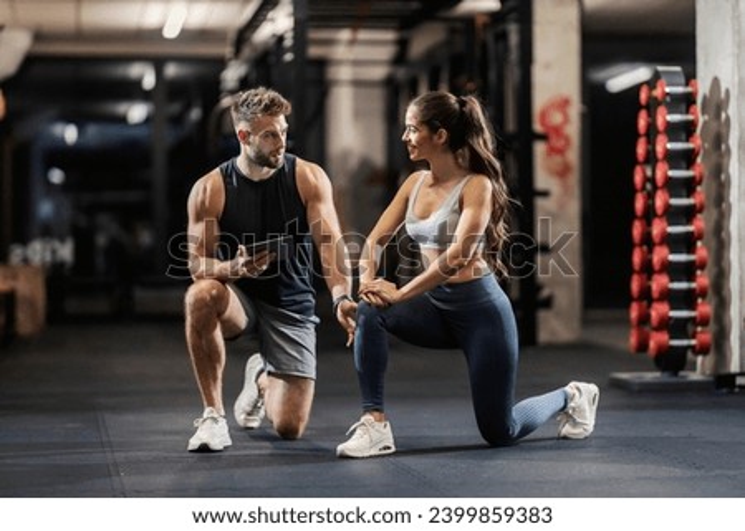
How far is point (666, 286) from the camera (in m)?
12.473
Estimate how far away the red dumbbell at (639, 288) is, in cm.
1305.0
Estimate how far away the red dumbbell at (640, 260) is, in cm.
1296.2
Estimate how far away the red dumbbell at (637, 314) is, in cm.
1303.7
